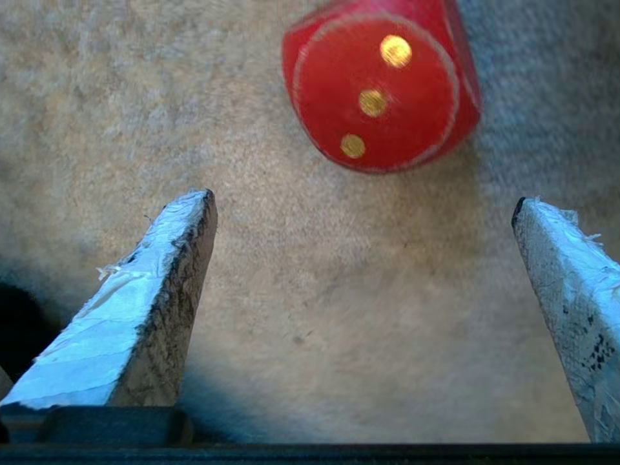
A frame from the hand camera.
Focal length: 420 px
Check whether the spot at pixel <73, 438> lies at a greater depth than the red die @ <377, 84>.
nope
